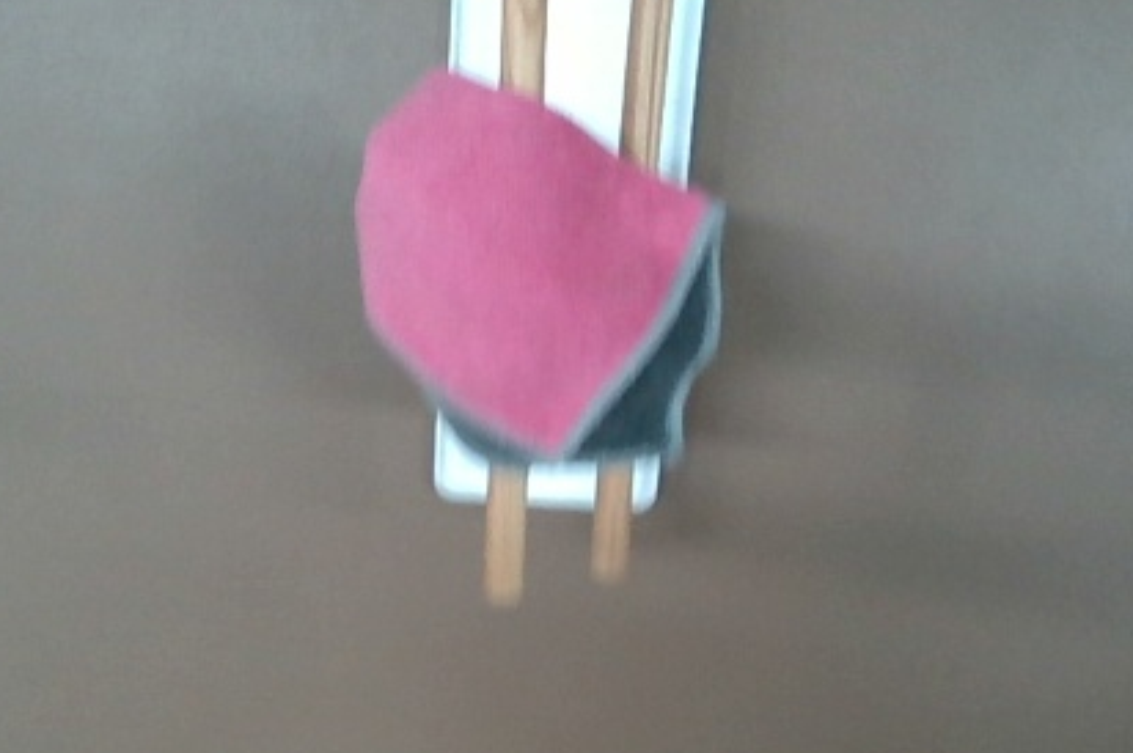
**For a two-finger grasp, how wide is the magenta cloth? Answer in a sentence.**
A grasp on the magenta cloth requires a jaw opening of about 109 mm.

